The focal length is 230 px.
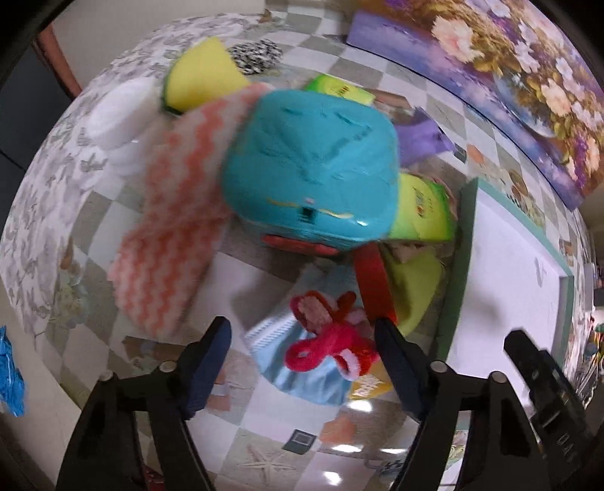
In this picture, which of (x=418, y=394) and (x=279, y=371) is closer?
(x=418, y=394)

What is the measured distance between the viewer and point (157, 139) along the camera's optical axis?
0.349 feet

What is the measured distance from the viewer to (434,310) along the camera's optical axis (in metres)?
0.173

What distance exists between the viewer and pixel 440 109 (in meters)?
0.225

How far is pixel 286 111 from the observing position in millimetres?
97

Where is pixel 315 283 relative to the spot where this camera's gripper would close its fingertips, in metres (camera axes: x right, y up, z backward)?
(0.009, 0.020, -0.013)

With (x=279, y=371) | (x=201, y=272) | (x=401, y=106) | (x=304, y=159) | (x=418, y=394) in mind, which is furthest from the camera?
(x=401, y=106)

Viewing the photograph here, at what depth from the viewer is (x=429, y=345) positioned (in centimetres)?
16.6

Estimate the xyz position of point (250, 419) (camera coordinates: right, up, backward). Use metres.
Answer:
(-0.039, -0.124, -0.146)

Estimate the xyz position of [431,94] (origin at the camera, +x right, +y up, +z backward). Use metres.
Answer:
(0.188, 0.236, -0.230)

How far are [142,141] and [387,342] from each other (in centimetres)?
16.8

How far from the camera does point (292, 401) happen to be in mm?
151

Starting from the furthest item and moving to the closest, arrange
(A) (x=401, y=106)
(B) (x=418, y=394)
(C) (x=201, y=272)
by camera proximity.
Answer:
(A) (x=401, y=106), (C) (x=201, y=272), (B) (x=418, y=394)

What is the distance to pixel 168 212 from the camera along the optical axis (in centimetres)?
9.8

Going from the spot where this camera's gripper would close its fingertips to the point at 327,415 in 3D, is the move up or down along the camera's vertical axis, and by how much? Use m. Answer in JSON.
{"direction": "down", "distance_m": 0.087}

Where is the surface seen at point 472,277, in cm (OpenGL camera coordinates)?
(16.4, -1.7, -17.8)

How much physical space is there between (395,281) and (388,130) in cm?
9.8

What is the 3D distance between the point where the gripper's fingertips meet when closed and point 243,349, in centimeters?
5.8

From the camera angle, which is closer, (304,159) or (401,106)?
(304,159)

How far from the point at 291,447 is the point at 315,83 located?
333 millimetres

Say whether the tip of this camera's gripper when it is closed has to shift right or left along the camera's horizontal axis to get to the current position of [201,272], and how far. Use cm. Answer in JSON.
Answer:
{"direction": "left", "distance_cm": 7.2}

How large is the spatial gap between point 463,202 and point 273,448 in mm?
285

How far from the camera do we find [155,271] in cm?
14.6

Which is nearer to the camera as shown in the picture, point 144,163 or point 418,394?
point 418,394

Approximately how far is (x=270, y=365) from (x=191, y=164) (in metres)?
0.123

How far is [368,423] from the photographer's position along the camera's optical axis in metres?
0.150
